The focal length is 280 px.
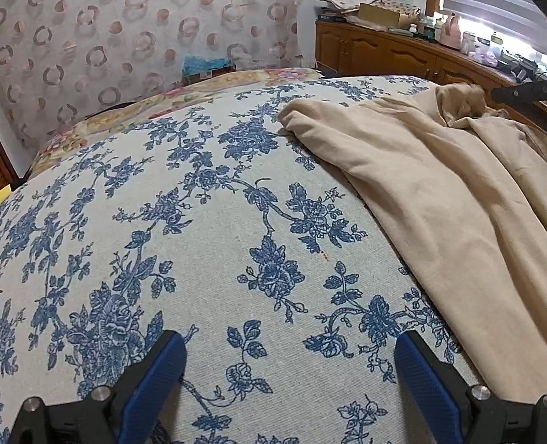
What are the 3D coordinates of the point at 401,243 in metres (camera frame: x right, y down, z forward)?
(0.072, 0.011, 0.147)

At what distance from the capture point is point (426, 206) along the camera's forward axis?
15.0 centimetres

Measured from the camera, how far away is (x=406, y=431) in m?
0.081

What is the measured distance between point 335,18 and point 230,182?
7.052 ft

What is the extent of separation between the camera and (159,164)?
0.732 ft

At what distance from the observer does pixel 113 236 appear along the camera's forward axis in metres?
0.168

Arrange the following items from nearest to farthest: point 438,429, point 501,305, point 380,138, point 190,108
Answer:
point 438,429 < point 501,305 < point 380,138 < point 190,108

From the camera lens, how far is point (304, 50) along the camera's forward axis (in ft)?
6.457

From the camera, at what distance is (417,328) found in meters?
0.114

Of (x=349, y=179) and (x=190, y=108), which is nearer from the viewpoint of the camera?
(x=349, y=179)

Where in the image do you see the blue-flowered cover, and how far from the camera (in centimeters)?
[211, 236], 16.2 centimeters

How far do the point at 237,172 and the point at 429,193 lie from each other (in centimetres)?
13.3

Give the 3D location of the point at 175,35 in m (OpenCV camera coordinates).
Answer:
(-0.677, -1.284, 1.523)

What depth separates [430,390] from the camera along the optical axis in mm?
69

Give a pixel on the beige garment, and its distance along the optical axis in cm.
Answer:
[476,227], 14.9 cm

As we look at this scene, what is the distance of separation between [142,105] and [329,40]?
1.502 meters

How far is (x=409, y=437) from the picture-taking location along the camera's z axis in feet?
0.259

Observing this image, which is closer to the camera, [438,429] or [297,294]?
[438,429]

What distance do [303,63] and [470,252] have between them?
2314mm
